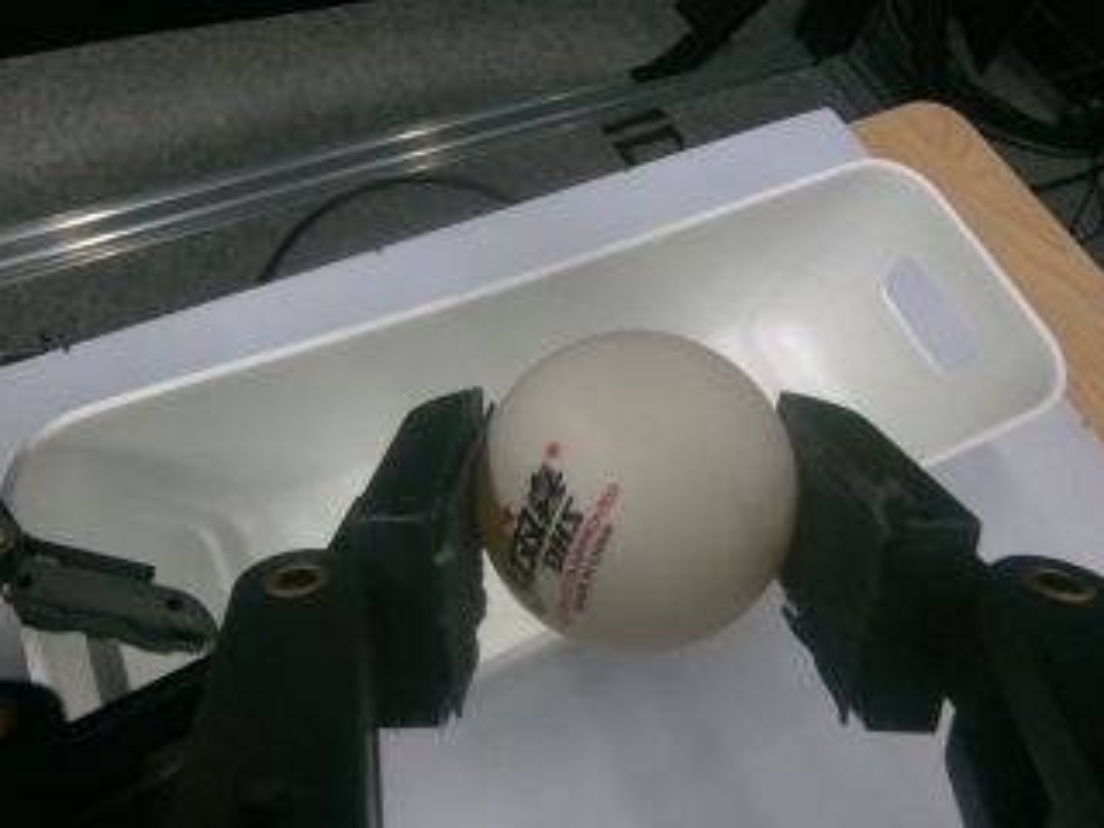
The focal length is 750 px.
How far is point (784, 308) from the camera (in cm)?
31.4
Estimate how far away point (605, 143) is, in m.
1.252
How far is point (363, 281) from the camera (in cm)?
31.8
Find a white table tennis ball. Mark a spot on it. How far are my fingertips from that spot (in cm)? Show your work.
Where the fingertips would meet: pixel (613, 456), depth ≈ 11.2 cm
White table tennis ball: pixel (639, 477), depth ≈ 8.2 cm
Forward = object depth − fingertip depth = 8.2 − 11.2 = -3.0 cm
Right of the fingertips ≈ 0.0 cm
Down from the fingertips ≈ 0.1 cm
Straight-line distance = √(forward² + right² + down²) = √((-3.0)² + 0.0² + 0.1²) = 3.0 cm
